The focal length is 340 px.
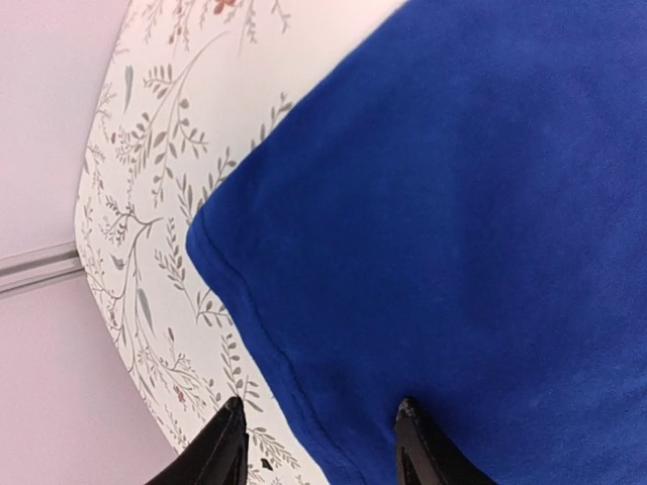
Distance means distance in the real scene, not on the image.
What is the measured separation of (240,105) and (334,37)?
0.042m

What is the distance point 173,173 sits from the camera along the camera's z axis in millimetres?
144

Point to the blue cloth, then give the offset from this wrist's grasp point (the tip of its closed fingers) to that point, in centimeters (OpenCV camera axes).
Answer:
(485, 202), offset (3.5, -6.0, -2.4)

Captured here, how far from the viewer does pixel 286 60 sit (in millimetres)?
95

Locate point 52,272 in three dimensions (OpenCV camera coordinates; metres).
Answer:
(-0.288, 0.038, 0.291)

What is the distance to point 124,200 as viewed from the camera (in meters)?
0.185

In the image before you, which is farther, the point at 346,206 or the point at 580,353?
the point at 346,206

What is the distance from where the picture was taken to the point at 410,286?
0.084m

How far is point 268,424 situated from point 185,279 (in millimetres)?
78

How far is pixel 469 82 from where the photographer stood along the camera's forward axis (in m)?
0.065

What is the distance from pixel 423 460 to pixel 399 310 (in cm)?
3.9

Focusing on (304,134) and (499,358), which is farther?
(304,134)

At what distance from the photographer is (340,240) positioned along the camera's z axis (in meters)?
0.094

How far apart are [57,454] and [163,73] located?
0.334m

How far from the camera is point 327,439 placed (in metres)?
0.116

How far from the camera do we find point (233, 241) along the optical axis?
0.122 m

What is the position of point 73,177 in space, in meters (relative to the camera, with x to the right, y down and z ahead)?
(-0.211, -0.051, 0.240)

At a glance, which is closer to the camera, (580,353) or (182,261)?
(580,353)
